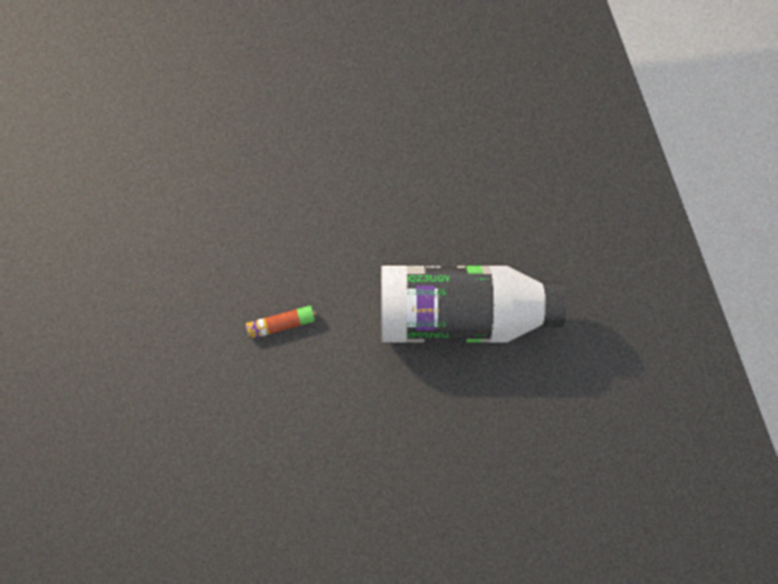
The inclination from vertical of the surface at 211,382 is 90 degrees.
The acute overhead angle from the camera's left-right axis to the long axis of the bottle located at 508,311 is 0 degrees.
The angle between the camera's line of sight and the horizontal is 65 degrees.
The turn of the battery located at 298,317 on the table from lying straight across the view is 17 degrees.
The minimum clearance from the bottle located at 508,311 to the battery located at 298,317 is 1.7 inches.
